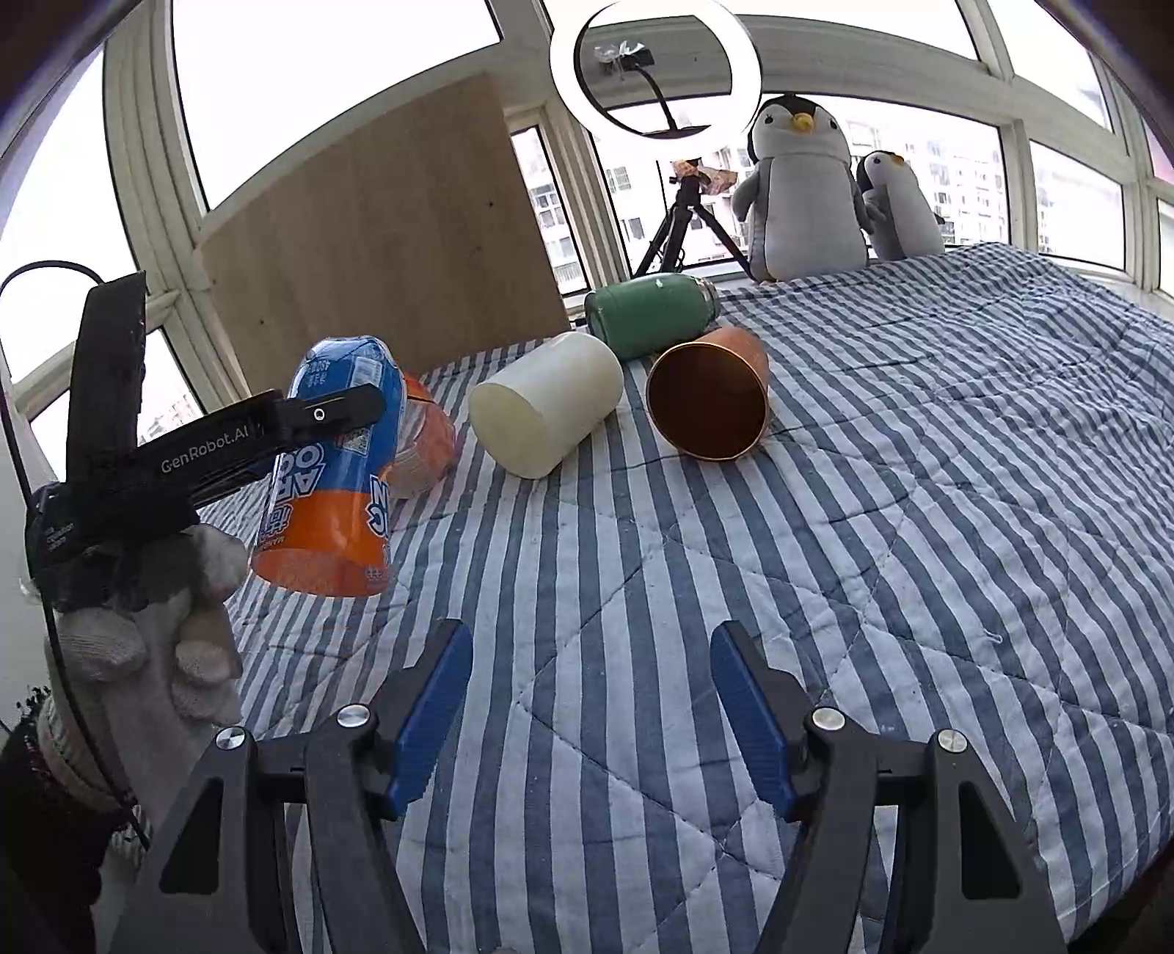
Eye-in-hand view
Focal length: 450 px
What is the distance between the camera and the cream cup at x=547, y=415? Roughly is fine.
26 centimetres

Could you tell me whether the copper cup at x=707, y=404 would fit into a gap 10 centimetres wide?
yes

Planning a pinch grasp: is the cream cup at x=547, y=415 narrower than the 4.1 centimetres finger gap?
no

How far does the camera sit from the striped bedspread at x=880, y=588? Roughly is fine.
16 centimetres

If I'm looking through this camera, how far away is the wooden board? Roughly is fine.
49 centimetres

Give an estimate of the distance between the wooden board at x=381, y=243 and the green flask at x=649, y=312. Roughly is fine.
40 centimetres

